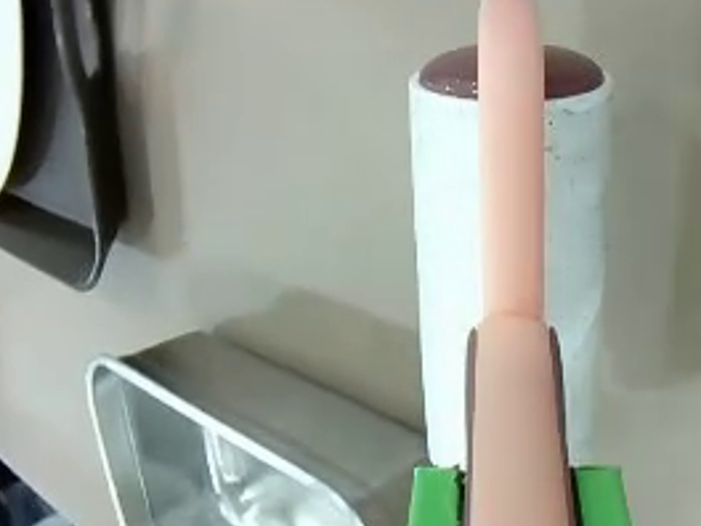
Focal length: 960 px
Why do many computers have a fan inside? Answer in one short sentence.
A fan moves air to keep the computer's parts from overheating.
From where this photo was taken, how far away is the spot at 165,298? Give it in metres.
Maybe 0.452 m.
What's the depth to the spot at 104,394? Give it in metres.
Depth: 0.415 m.
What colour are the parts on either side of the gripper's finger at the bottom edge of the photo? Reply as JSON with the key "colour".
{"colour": "green"}
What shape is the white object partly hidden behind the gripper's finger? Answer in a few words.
A cylinder
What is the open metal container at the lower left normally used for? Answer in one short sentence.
It is normally used to hold things, such as food.
From the viewpoint of this shot, is the roller seen at 508,237 under 0.3 m away? Yes or no?
Yes.
